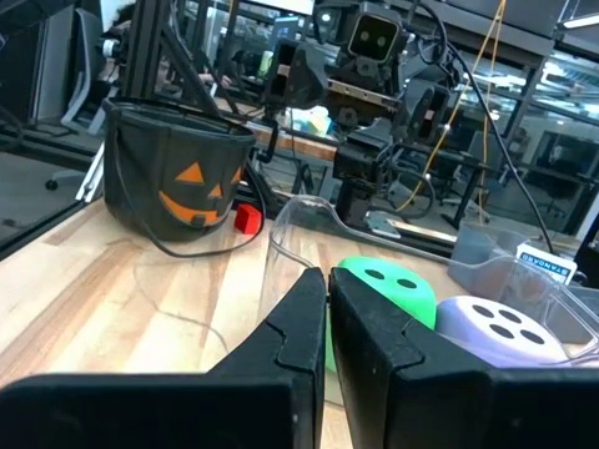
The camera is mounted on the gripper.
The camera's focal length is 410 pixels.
Query: Camera distance of the point at (275, 347) in centimeters? Round it. Number only.
Result: 6
Query: Camera distance of the point at (272, 423) in centimeters? Round it. Number only.
Result: 4
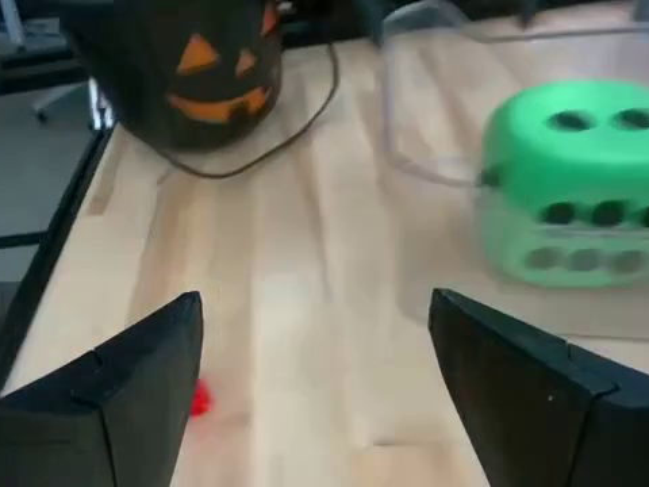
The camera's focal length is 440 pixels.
Query: Camera distance of the point at (26, 344) in centimeters? Round it. Number only.
Result: 25
Query: Camera distance of the point at (231, 340) in centimeters? Round it. Number only.
Result: 24
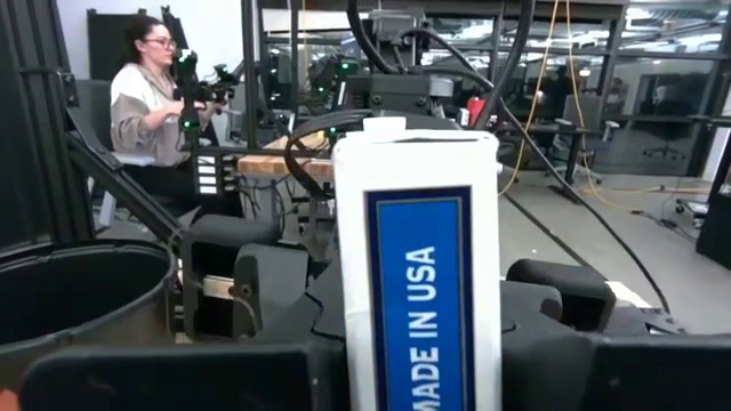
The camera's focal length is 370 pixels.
Query: Camera distance of the point at (102, 90) in centimeters? Round it. Number only.
Result: 194
Query: Camera distance of the point at (70, 127) in centimeters? Round it. Number only.
Result: 38
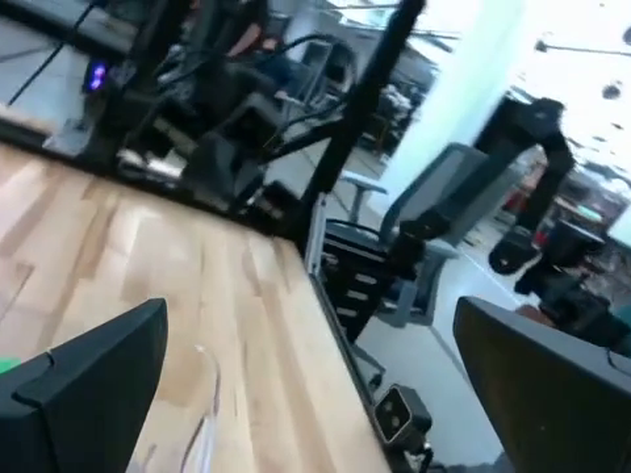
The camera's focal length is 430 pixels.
Query: Camera distance of the point at (434, 248) in centimeters? Round it. Number only.
Result: 156
Query: Camera distance of the point at (187, 229) in centimeters? Round it. Number only.
Result: 65
